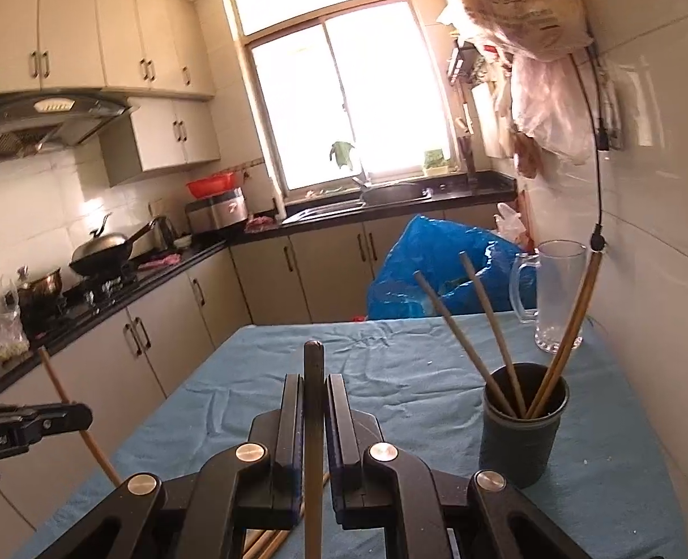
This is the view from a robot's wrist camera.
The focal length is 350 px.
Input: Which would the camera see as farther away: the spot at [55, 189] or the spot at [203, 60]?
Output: My answer is the spot at [203, 60].
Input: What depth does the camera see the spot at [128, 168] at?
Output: I'd say 1.50 metres.
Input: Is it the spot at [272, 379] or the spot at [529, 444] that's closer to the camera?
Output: It's the spot at [529, 444].
